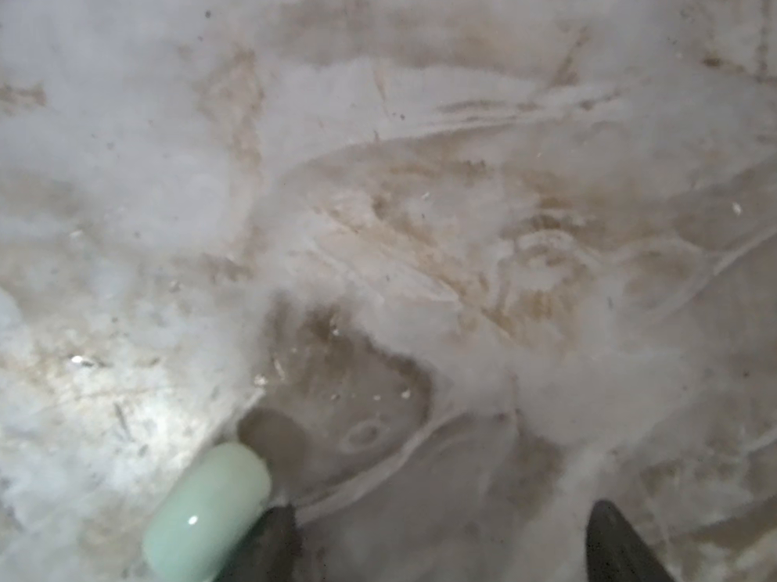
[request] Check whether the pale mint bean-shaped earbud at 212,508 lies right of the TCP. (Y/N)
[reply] N
